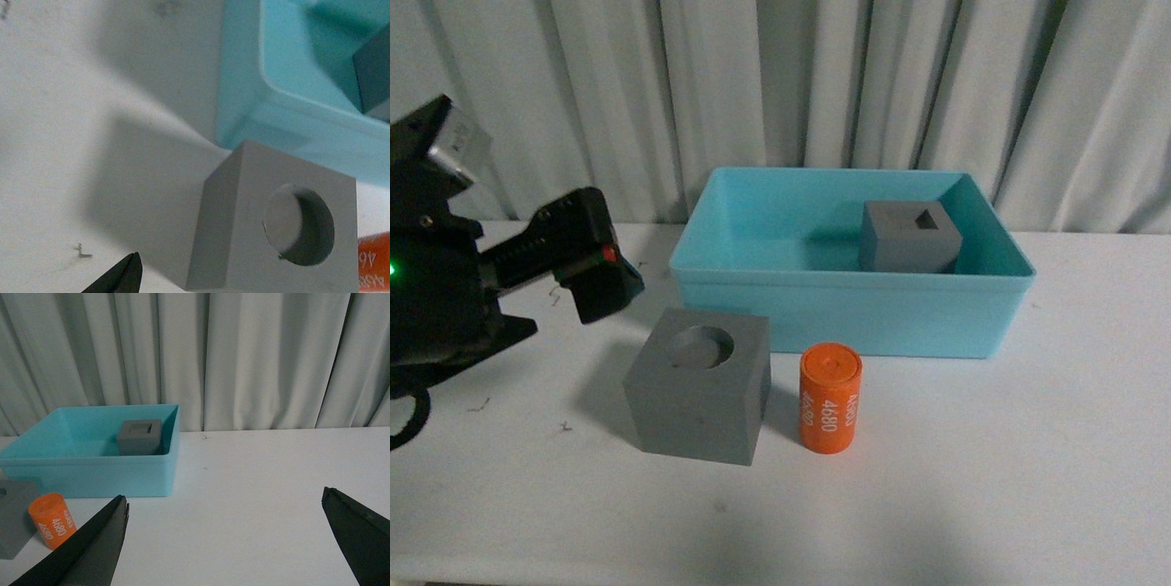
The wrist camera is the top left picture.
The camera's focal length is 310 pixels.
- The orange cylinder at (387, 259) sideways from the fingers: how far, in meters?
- 0.102 m right
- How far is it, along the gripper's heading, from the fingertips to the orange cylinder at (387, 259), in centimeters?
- roughly 8.9 cm
